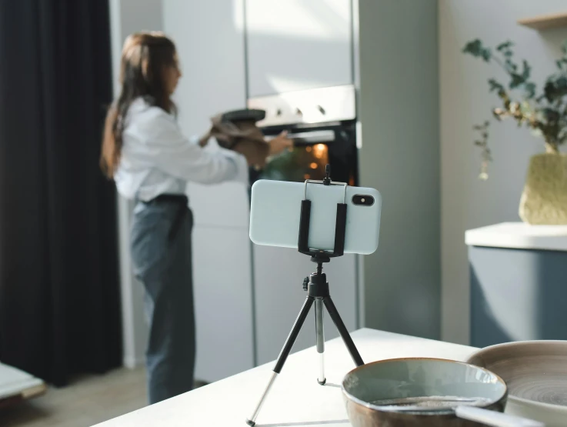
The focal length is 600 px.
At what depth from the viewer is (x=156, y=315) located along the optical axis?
2242 mm

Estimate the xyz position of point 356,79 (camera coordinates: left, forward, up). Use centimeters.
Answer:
(-28, 226, 51)

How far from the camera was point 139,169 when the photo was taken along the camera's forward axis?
226 cm

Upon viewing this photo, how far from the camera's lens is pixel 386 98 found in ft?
7.77

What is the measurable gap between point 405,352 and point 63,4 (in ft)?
9.41

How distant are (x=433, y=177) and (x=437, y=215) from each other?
0.18m

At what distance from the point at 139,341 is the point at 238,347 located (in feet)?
2.92

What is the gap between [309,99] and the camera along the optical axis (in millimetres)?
2414

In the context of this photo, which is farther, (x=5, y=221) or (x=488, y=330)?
(x=5, y=221)

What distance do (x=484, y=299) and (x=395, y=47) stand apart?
41.4 inches

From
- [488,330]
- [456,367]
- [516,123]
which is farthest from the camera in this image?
[516,123]

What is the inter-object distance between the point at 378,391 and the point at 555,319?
145 centimetres

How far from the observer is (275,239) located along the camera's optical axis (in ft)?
2.60

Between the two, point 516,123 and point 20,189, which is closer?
point 516,123

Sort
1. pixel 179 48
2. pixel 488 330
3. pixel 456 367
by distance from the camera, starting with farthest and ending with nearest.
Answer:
pixel 179 48
pixel 488 330
pixel 456 367

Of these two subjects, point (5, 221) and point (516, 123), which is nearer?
point (516, 123)

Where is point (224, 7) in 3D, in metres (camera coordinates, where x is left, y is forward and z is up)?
(0.27, 2.71, 0.94)

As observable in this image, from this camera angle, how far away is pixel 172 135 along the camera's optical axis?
2.18m

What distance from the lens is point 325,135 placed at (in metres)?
2.36

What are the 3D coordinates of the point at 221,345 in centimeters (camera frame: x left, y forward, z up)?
(29, 283, -63)

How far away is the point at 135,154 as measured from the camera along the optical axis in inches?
87.4

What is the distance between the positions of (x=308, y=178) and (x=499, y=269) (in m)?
0.86

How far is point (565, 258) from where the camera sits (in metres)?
1.84
